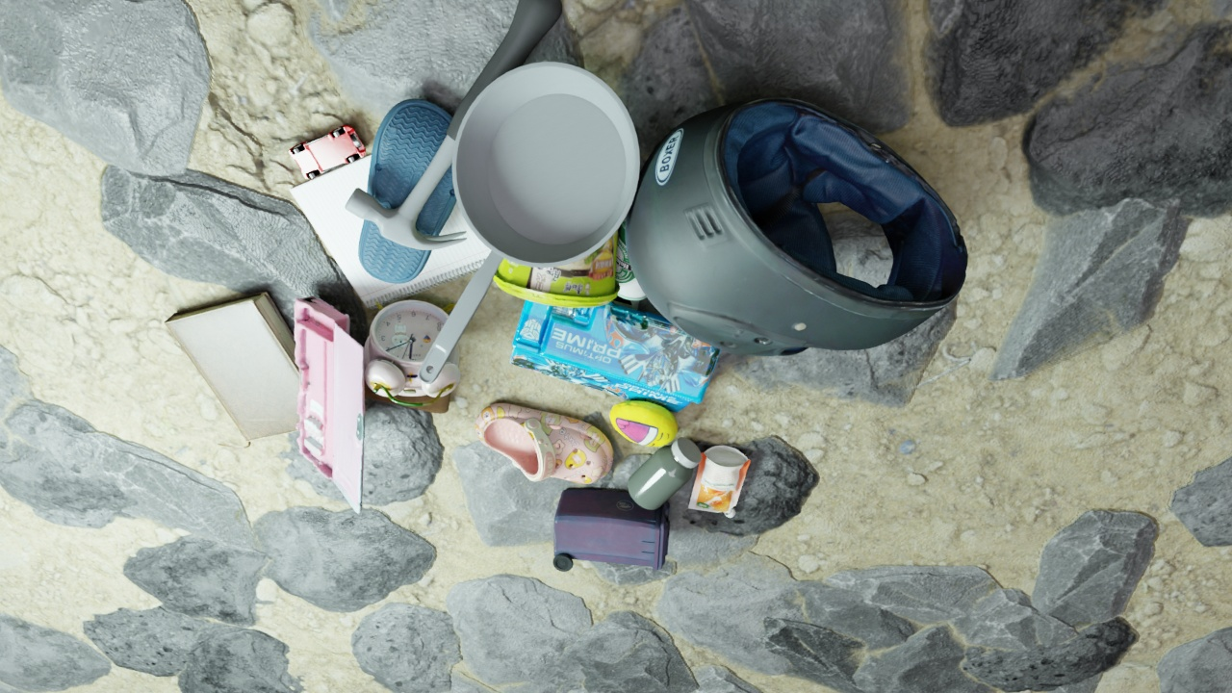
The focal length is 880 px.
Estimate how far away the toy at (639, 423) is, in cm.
117.1
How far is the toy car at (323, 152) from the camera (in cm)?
100.5
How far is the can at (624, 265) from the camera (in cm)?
102.9
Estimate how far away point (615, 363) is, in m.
1.06
